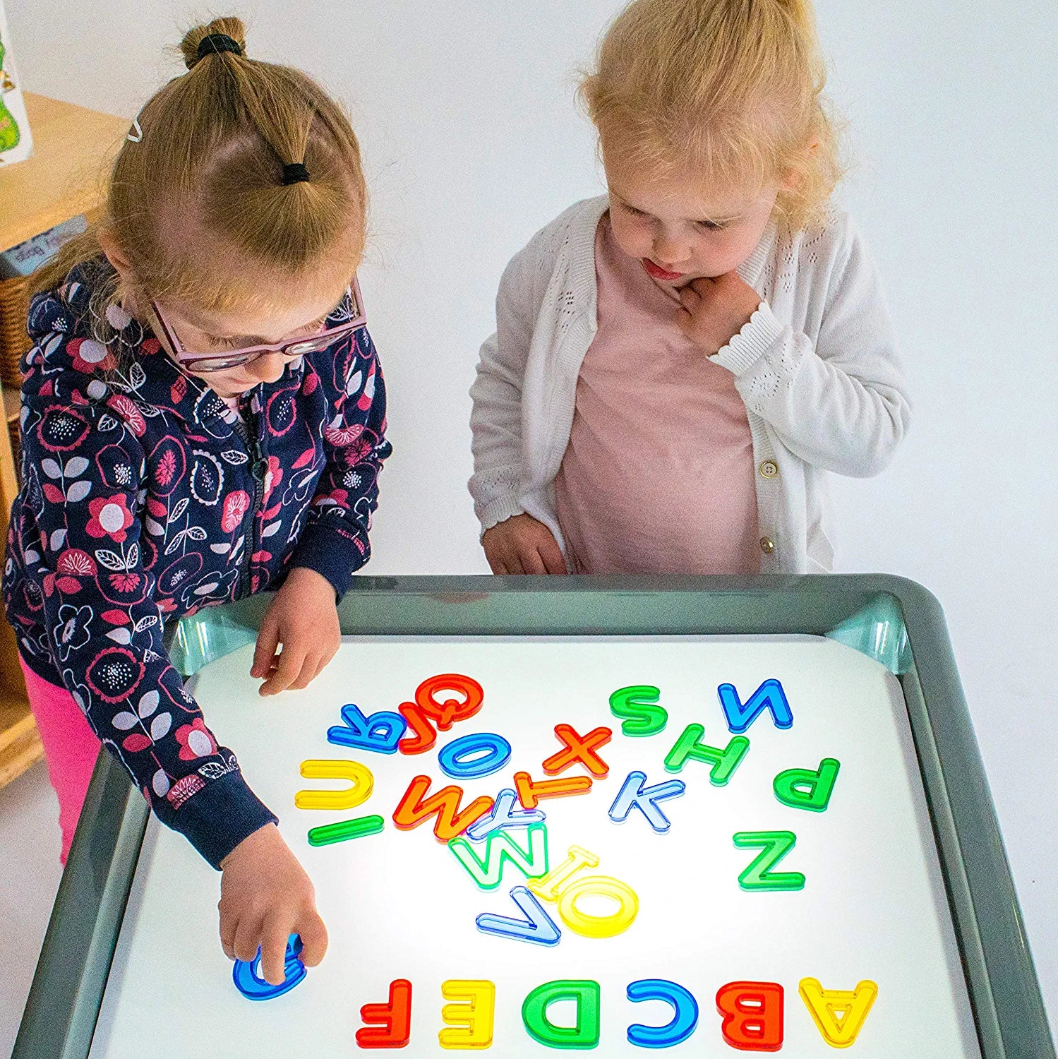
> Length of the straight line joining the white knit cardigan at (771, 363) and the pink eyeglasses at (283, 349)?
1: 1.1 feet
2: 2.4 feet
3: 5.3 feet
1
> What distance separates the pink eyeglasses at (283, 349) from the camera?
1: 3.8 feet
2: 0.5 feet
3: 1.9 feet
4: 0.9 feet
1
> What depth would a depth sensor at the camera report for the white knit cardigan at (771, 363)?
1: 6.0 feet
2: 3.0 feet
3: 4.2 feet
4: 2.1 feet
3
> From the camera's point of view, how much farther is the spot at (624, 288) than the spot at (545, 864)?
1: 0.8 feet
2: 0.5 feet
1
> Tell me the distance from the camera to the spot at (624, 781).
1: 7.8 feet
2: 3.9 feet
2
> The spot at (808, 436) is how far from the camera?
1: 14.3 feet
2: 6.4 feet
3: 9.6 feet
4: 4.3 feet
4
